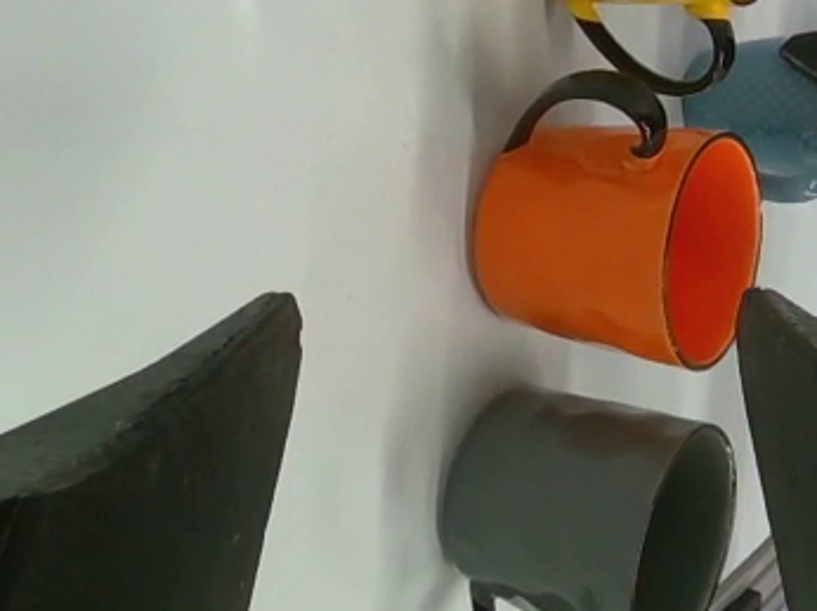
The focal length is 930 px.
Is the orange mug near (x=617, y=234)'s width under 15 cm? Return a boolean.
True

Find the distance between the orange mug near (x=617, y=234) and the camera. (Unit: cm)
31.4 cm.

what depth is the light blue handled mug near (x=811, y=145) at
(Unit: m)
0.447 m.

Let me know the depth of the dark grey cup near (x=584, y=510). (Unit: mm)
320 mm.

